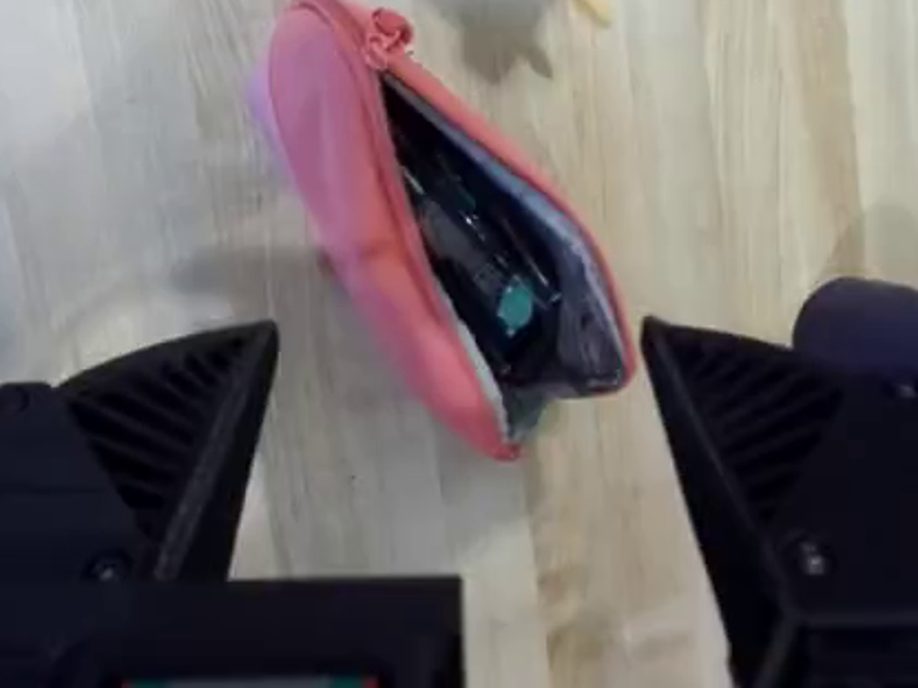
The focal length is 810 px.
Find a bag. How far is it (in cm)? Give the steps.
Pixel: (456, 244)
Edge pixels: (292, 0), (557, 398)
Size in pixels = sqrt((557 - 292)**2 + (398 - 0)**2) = 478 px
Real size ~ 22.3 cm
Distance from the camera = focal length * real size / size in pixels = 810 * 22.3 / 478 = 37.8 cm
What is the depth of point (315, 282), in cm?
41.2
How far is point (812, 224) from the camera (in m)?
0.471
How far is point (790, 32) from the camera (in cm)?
45.8
